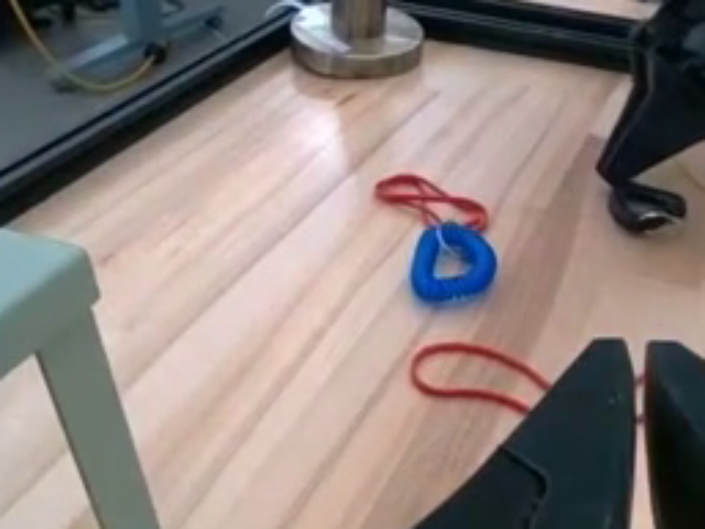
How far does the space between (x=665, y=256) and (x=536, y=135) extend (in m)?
0.152

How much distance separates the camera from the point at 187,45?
2.913 meters

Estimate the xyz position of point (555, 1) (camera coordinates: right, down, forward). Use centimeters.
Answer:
(17.9, -23.5, 76.5)

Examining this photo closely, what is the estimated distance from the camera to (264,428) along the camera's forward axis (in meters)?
0.360

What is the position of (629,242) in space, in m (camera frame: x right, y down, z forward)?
(0.146, -0.011, 0.454)

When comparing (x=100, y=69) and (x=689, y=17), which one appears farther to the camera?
(x=100, y=69)

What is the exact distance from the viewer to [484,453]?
0.339m

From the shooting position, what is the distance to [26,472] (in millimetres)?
350

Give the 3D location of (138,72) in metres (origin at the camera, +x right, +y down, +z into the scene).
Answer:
(-0.607, -0.567, 2.795)

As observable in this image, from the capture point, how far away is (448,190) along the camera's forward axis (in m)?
0.509

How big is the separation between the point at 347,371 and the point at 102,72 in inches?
101.80

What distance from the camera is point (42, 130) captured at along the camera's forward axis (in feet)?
8.215

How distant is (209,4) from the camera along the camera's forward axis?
10.186 ft

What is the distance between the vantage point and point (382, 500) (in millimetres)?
324

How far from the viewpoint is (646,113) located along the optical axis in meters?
0.459

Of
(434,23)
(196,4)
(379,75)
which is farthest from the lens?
(196,4)

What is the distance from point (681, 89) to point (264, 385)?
0.258m

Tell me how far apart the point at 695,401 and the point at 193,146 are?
1.661 ft

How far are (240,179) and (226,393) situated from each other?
0.586 feet

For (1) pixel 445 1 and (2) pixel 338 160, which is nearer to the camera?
(2) pixel 338 160

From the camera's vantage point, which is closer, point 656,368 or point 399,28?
point 656,368

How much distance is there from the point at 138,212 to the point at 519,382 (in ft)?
0.767

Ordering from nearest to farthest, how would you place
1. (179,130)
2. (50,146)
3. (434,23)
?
1. (50,146)
2. (179,130)
3. (434,23)
